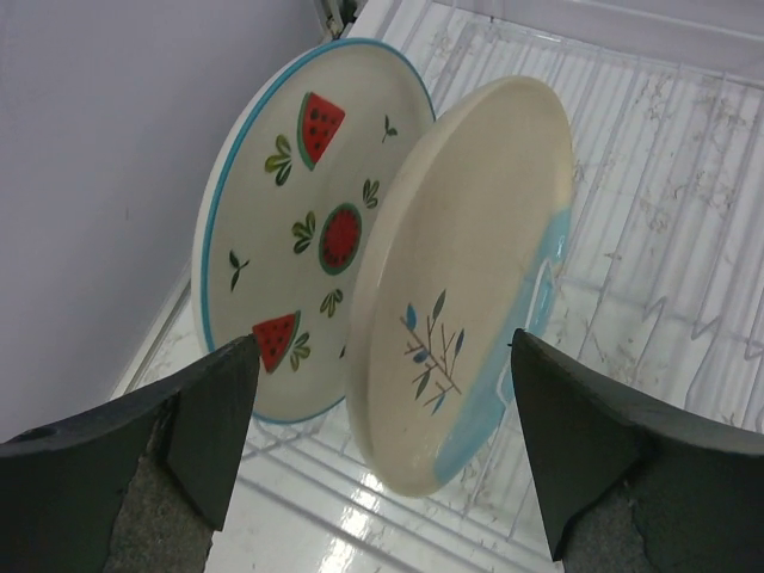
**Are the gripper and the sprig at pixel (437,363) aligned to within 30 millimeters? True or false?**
false

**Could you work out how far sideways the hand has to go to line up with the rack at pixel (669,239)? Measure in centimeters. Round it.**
20 centimeters right

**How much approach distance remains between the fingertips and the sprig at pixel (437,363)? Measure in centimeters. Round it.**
3 centimeters

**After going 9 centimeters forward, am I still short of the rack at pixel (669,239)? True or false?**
true

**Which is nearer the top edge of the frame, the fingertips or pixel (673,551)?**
the fingertips

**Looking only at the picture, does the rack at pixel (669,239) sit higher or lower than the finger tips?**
higher

